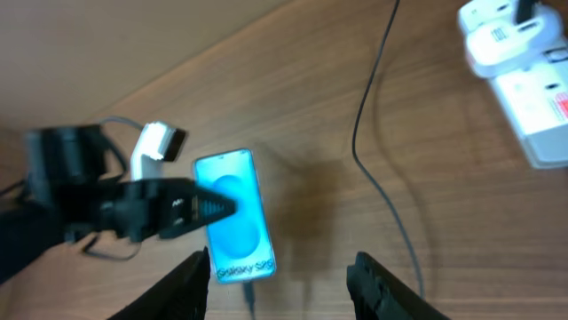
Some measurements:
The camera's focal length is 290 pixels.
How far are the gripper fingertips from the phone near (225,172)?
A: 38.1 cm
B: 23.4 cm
B
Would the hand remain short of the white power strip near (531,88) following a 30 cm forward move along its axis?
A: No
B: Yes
A
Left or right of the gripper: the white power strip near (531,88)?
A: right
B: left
A
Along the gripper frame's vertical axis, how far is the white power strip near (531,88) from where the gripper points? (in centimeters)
Up 1.9 cm
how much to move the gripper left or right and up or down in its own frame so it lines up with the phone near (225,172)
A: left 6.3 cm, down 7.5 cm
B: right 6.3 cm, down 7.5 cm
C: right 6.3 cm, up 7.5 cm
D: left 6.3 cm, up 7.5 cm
A
